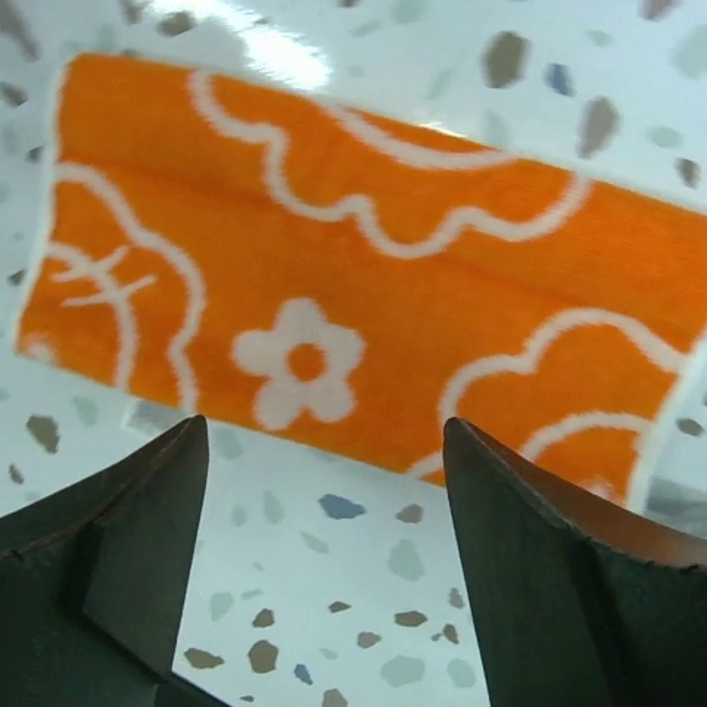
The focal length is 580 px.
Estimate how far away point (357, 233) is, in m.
0.21
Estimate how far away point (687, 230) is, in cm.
18.5
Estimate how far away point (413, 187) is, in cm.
19.9
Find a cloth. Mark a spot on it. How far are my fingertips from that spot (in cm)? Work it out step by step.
Where the fingertips would meet: at (324, 432), depth ≈ 14.9 cm
Cloth: at (333, 279), depth ≈ 21.3 cm
Forward = object depth - fingertip depth = 21.3 - 14.9 = 6.4 cm
Right of the fingertips ≈ 0.3 cm
Down from the fingertips ≈ -4.8 cm
Distance = √(forward² + right² + down²) = √(6.4² + 0.3² + (-4.8)²) = 8.0 cm
